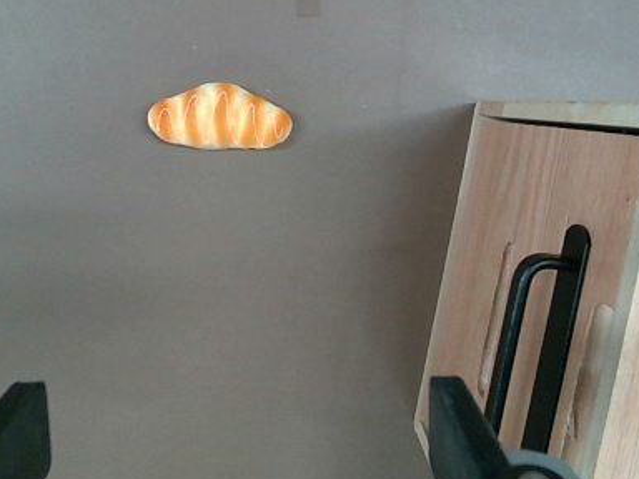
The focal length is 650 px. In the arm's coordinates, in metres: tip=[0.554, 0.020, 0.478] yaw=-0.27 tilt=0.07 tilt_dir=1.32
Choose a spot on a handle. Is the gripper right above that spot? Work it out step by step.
Handle: at (559, 336)
Spot straight below the gripper: (269, 161)
Gap right in the image ~ 0.177 m
Gap up in the image ~ -0.080 m
Image right, in the arm's axes = (cos(yaw), sin(yaw)) = (cos(-0.27), sin(-0.27)) = (0.964, -0.267)
Image up, in the arm's axes = (-sin(yaw), cos(yaw)) = (0.267, 0.964)
Move = gap right * image right + gap up * image up = 0.177 * (0.964, -0.267) + (-0.080) * (0.267, 0.964) = (0.149, -0.124) m
New position = tip + move = (0.554, 0.020) + (0.149, -0.124) = (0.703, -0.104) m
Length of the move = sqrt(0.149**2 + (-0.124)**2) = 0.194 m
Lined up (within 0.02 m)? 0.194 >= 0.02, so no
